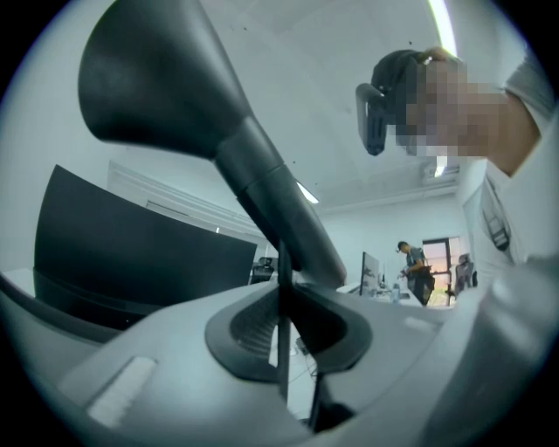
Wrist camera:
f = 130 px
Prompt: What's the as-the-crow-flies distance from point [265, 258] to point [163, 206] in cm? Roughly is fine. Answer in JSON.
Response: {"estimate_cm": 260}

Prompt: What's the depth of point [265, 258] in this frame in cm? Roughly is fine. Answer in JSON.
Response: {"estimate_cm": 271}

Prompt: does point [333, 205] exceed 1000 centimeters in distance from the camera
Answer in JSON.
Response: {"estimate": false}

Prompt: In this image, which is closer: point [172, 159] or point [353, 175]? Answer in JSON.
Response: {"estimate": "point [172, 159]"}

